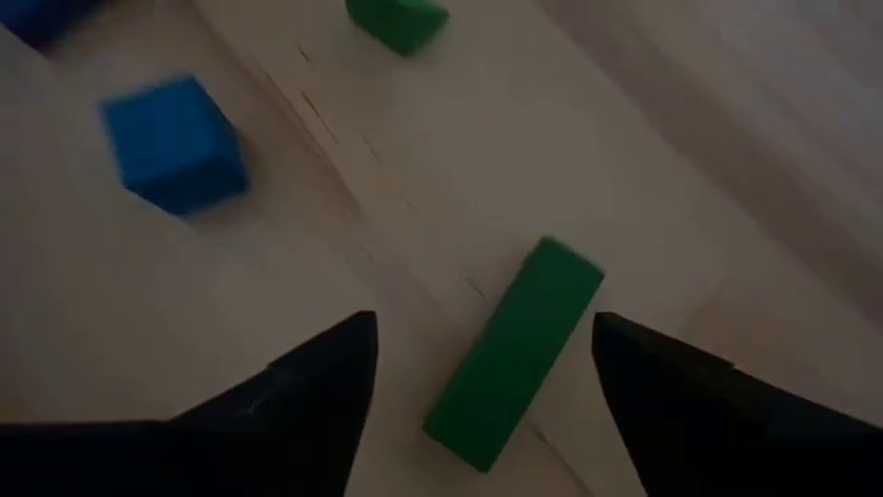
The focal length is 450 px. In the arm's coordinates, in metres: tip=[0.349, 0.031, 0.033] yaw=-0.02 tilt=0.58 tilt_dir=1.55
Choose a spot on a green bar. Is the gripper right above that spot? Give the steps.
Green bar: at (513, 351)
Where the gripper would land: (476, 333)
Error right in the image ≈ 0.011 m
Error up in the image ≈ -0.006 m
Image right, in the arm's axes = (cos(yaw), sin(yaw)) = (cos(-0.02), sin(-0.02)) = (1.000, -0.020)
Image up, in the arm's axes = (-sin(yaw), cos(yaw)) = (0.020, 1.000)
Move = error right * image right + error up * image up = 0.011 * (1.000, -0.020) + (-0.006) * (0.020, 1.000) = (0.011, -0.006) m
Goal = tip + move = (0.349, 0.031) + (0.011, -0.006) = (0.360, 0.025) m
Length of the move = sqrt(0.011^2 + (-0.006)^2) = 0.013 m
Lined up (within 0.02 m)? 0.013 < 0.02, so yes
